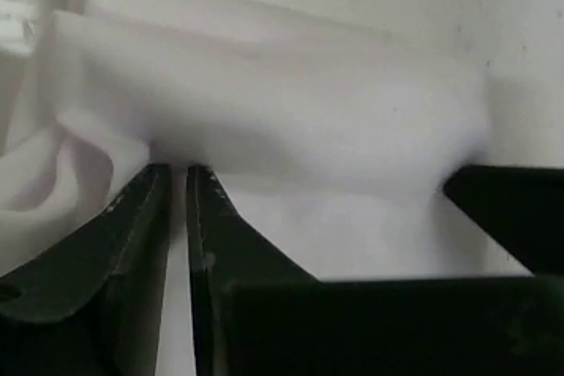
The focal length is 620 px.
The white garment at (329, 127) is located 5 cm from the end effector's fingertips.
